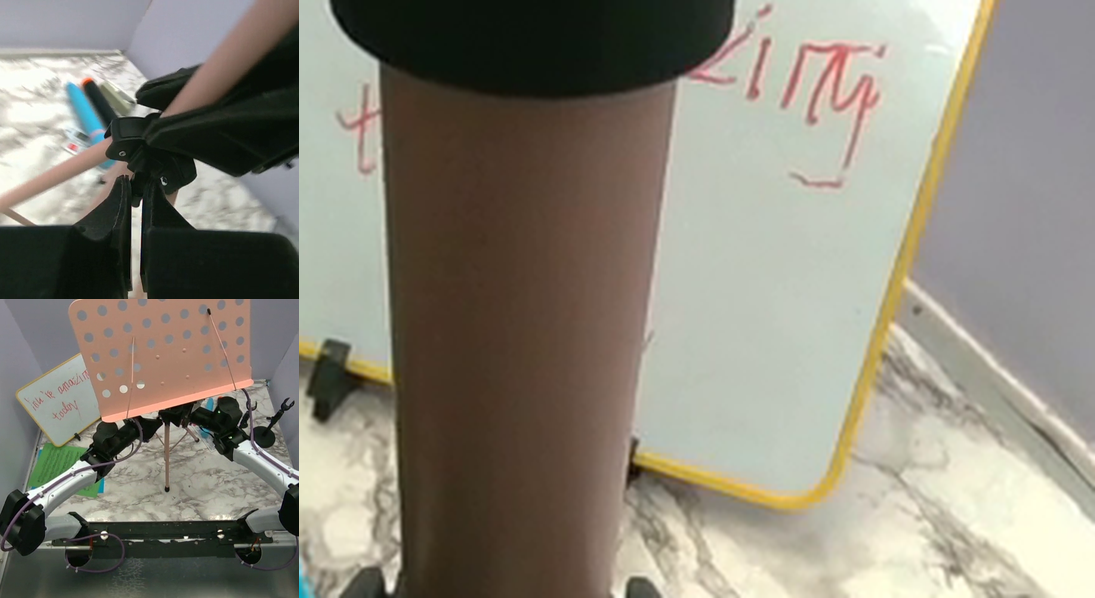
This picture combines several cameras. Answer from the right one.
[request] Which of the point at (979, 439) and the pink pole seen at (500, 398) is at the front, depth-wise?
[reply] the pink pole seen at (500, 398)
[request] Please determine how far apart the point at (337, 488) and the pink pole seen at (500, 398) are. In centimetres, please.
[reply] 49.7 centimetres
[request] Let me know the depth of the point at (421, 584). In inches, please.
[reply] 3.9 inches
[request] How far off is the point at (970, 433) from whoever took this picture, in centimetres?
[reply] 66.5 centimetres
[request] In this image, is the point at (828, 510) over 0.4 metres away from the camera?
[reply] yes
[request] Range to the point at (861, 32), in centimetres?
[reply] 56.1 centimetres
